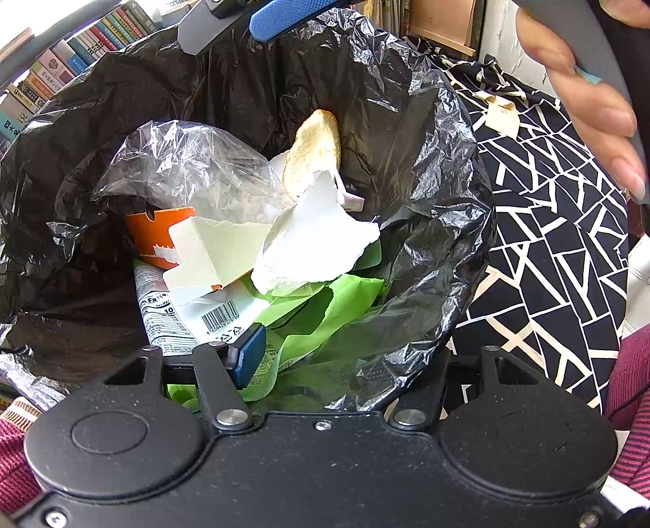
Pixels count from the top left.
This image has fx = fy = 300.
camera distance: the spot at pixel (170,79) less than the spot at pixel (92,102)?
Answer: nope
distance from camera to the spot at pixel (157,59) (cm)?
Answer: 17.3 cm
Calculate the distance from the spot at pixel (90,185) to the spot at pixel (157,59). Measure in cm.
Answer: 10.6 cm
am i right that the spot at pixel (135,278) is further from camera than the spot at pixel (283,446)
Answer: yep
